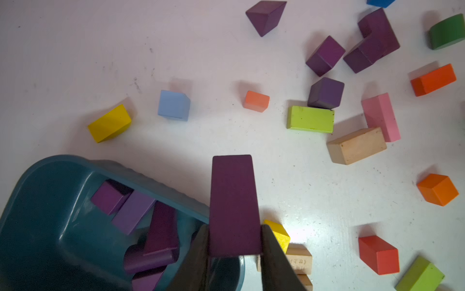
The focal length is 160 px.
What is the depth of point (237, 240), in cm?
8.7
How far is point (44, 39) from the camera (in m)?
0.22
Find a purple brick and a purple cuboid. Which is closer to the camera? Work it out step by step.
Purple brick: pixel (235, 217), depth ≈ 9.3 cm
Purple cuboid: pixel (328, 53), depth ≈ 21.1 cm
Compare the depths: 9.3 < 21.1
Closer: purple brick
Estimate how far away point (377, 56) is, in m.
0.21
